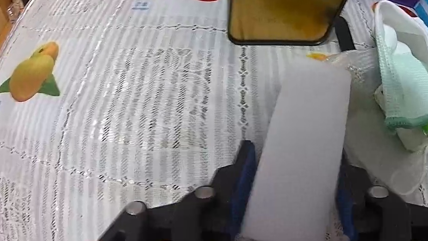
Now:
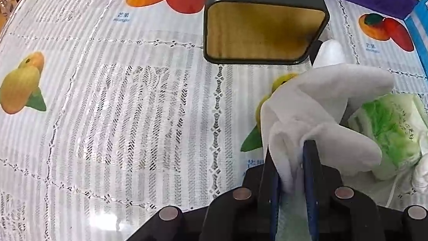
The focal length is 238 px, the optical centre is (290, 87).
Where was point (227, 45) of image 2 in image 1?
[251, 25]
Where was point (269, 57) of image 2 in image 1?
[291, 38]
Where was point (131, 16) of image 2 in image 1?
[150, 5]
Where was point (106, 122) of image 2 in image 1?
[126, 102]
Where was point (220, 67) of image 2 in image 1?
[243, 48]
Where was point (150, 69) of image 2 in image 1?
[172, 51]
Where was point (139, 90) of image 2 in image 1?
[161, 70]
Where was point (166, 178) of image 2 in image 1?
[191, 155]
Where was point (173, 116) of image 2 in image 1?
[198, 94]
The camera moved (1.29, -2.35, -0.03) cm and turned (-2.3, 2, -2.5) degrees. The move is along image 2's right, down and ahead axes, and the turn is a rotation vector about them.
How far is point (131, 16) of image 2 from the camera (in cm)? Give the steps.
In image 1: (150, 5)
Lens distortion: too large to triangulate
Estimated depth ~ 17.0 cm
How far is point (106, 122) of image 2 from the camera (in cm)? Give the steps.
In image 1: (126, 102)
Lens distortion: too large to triangulate
Estimated depth ~ 12.4 cm
